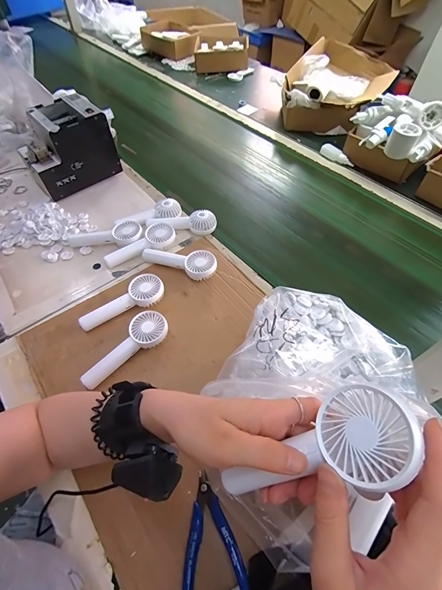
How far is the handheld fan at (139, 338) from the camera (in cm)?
44.7
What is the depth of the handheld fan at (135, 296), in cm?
50.1
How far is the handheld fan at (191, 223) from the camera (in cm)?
62.0
